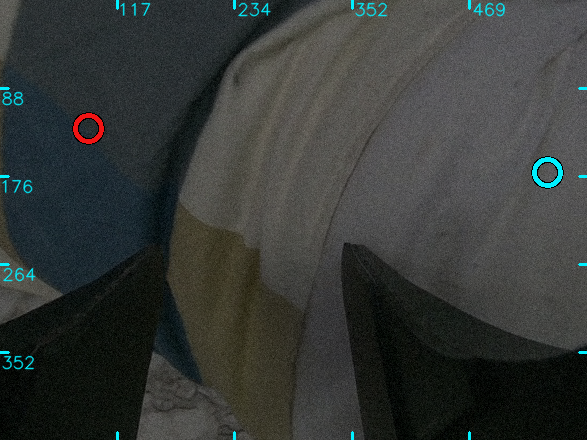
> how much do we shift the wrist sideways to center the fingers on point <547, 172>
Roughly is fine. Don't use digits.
Right by ninety-seven millimetres.
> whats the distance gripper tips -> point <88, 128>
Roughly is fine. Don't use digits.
One hundred thirty-three millimetres.
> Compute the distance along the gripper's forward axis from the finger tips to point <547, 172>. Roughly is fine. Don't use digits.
Twenty-two millimetres.
